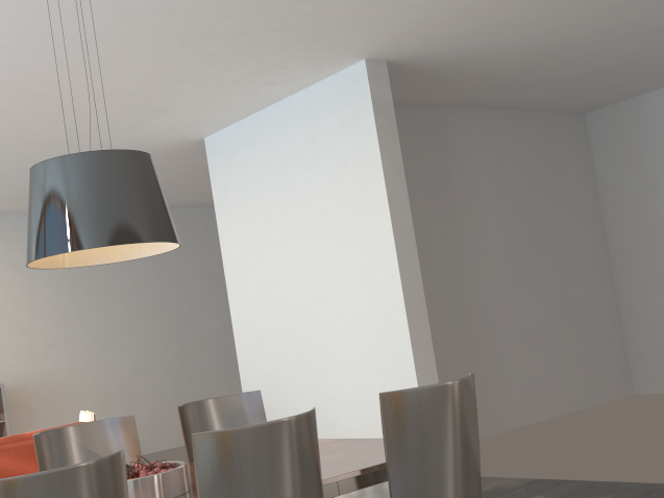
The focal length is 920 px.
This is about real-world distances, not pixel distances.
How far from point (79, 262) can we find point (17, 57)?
100 inches

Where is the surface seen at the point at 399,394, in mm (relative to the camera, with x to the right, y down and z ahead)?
(232, 500, 3182)

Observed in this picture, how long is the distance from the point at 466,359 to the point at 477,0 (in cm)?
369

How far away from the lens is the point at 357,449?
3.73 metres

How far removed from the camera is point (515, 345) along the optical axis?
9107mm

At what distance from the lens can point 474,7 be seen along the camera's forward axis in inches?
244

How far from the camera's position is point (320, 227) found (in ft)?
24.4

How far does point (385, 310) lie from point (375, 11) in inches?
86.8

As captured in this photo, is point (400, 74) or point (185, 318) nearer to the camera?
point (400, 74)

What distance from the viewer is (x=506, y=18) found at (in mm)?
6535

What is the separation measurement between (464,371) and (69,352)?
16.6ft

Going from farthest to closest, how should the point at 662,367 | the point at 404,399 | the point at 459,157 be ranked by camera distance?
1. the point at 662,367
2. the point at 459,157
3. the point at 404,399

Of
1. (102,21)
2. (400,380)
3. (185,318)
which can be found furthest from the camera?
(185,318)

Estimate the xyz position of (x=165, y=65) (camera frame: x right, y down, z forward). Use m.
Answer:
(-1.13, -1.25, 6.26)

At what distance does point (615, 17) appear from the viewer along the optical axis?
6.97 m

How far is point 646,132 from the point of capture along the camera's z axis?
9.97 metres

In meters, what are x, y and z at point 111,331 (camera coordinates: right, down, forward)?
(-2.78, 1.04, 11.45)

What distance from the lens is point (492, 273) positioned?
907 centimetres

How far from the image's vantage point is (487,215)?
9.16 m

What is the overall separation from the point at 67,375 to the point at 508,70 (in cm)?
634

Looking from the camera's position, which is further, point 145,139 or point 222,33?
point 145,139

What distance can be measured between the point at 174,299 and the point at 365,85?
5980mm

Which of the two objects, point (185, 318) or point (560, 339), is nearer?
point (560, 339)
